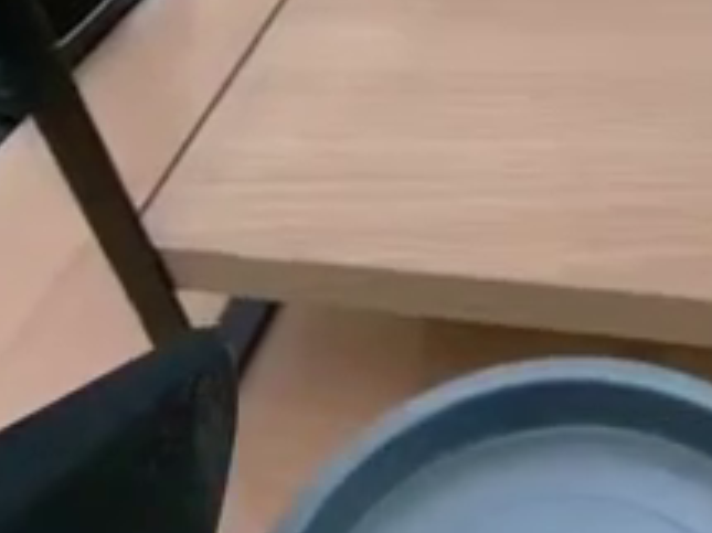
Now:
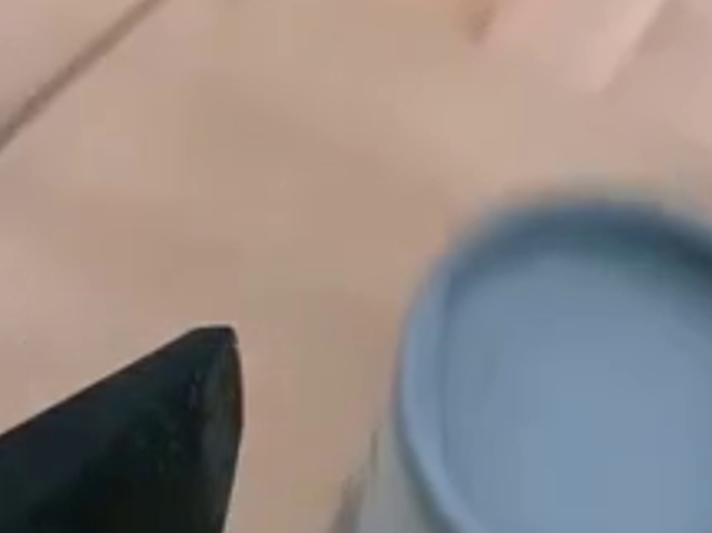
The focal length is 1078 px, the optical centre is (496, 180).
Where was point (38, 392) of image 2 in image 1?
[413, 96]
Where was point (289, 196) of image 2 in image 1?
out of view
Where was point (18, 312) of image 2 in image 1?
[371, 58]
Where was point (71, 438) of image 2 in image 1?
on the gripper
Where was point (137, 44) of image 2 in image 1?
out of view
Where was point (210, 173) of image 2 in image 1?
out of view
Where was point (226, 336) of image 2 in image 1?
on the gripper
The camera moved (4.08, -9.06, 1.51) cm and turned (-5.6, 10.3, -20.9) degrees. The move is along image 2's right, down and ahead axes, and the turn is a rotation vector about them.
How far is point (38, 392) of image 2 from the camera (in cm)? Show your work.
Match in image 1: (413, 96)
Lens distortion: small
With the camera's turn undone = (413, 96) rotated by (5.6, -10.3, 20.9) degrees = (272, -74)
Parallax in y = -74 − 392 = -466 px
Pixels from centre = -74 − 180 = -254 px
Depth = (focal length × move down − pixels from centre × move ahead) / parallax = (1078 × (-9.06) − (-254) × 1.51) / (-466) = (-9766.68 − (-383.54)) / (-466) = -9383.14 / (-466) = 20.1 cm
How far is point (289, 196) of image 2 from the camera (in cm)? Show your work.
Match in image 1: out of view, so can't triangulate
Depth by eye ≈ 24.9 cm
